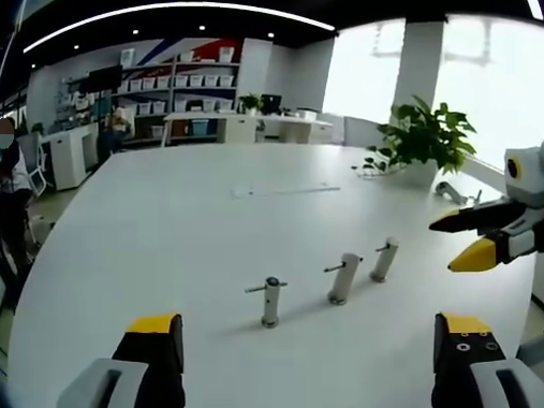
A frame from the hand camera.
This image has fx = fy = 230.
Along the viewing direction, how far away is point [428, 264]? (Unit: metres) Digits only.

0.32

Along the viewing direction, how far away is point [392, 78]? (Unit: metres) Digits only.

2.66

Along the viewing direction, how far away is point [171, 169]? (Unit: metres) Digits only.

0.66

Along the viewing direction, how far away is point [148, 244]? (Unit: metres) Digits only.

0.32

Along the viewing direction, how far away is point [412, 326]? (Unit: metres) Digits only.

0.21

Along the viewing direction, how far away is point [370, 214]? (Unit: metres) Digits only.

0.49

